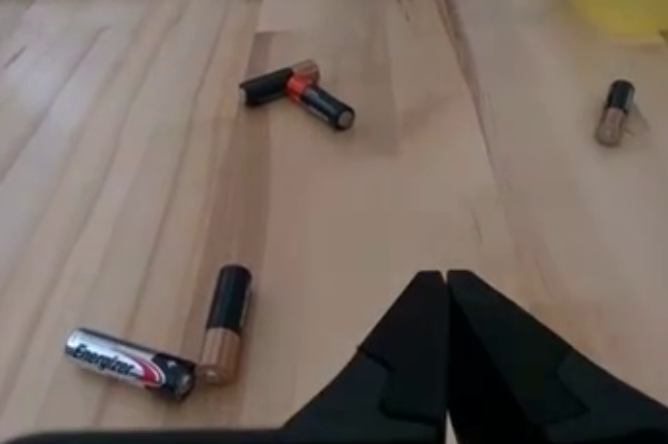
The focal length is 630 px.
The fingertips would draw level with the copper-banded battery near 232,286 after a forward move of 13cm.
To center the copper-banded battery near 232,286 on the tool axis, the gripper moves 8cm to the left and 7cm down.
